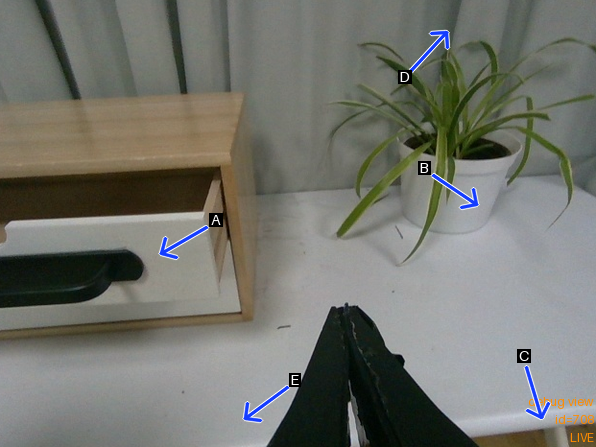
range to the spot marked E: 35 cm
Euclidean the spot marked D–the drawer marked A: 54 cm
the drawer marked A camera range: 29 cm
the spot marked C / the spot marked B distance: 30 cm
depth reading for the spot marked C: 34 cm
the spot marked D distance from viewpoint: 58 cm
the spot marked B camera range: 56 cm
